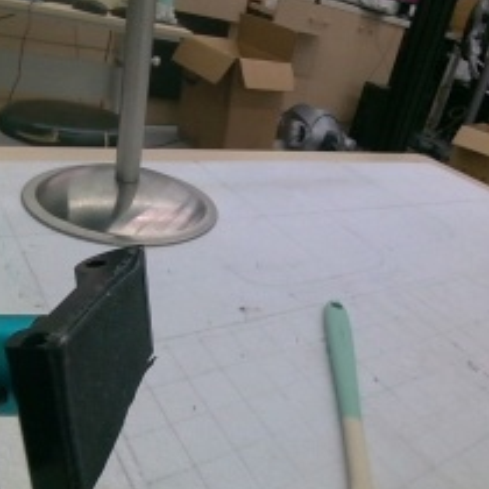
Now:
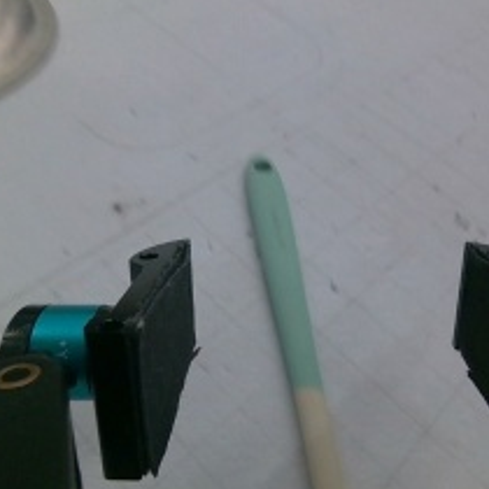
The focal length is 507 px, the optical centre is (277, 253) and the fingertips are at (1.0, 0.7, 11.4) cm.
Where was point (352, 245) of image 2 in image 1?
[392, 361]
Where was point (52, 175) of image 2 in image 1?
[204, 286]
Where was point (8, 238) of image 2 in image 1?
[174, 309]
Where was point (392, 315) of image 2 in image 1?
[414, 402]
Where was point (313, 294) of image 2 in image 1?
[361, 379]
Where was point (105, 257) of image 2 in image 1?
[233, 330]
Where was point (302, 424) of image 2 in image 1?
[345, 439]
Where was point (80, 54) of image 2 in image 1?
[229, 233]
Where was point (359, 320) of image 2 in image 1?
[391, 399]
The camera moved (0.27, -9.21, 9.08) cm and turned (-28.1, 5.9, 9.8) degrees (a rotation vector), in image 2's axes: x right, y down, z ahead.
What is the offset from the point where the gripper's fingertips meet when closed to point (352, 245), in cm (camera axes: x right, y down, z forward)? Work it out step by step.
Same point in image 1: (392, 361)
Lens distortion: small
With the camera's turn undone = (392, 361) rotated by (28.1, -5.9, -9.8) degrees = (335, 91)
Disparity in y = 91 − 245 = -154 px
Pixels from centre = 91 − 253 = -162 px
Depth = (focal length × move down − pixels from centre × move ahead) ÷ disparity = (507 × (-9.21) − (-162) × 9.08) ÷ (-154) = (-4669.47 − (-1470.96)) ÷ (-154) = -3198.51 ÷ (-154) = 20.8 cm
Right of the camera = (x − centre x) × depth ÷ focal length = (352 − 277) × 20.8 ÷ 507 = 3.1 cm
Down from the camera = (y − centre y) × depth ÷ focal length = (245 − 253) × 20.8 ÷ 507 = -0.3 cm
Offset = (right, down, depth) − fingertips = (3.1, -0.3, 20.8) − (1.0, 0.7, 11.4) = (2.1, -1.0, 9.4) cm
Is that point where the fingertips would close? no
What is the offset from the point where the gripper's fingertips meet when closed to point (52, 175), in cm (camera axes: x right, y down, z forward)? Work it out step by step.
Same point in image 1: (204, 286)
Lens distortion: small
With the camera's turn undone = (204, 286) rotated by (28.1, -5.9, -9.8) degrees = (124, 41)
Disparity in y = 41 − 175 = -134 px
Pixels from centre = 41 − 253 = -212 px
Depth = (focal length × move down − pixels from centre × move ahead) ÷ disparity = (507 × (-9.21) − (-212) × 9.08) ÷ (-134) = (-4669.47 − (-1924.96)) ÷ (-134) = -2744.51 ÷ (-134) = 20.5 cm
Right of the camera = (x − centre x) × depth ÷ focal length = (52 − 277) × 20.5 ÷ 507 = -9.1 cm
Down from the camera = (y − centre y) × depth ÷ focal length = (175 − 253) × 20.5 ÷ 507 = -3.2 cm
Offset = (right, down, depth) − fingertips = (-9.1, -3.2, 20.5) − (1.0, 0.7, 11.4) = (-10.1, -3.9, 9.1) cm
Is that point where the fingertips would close? no
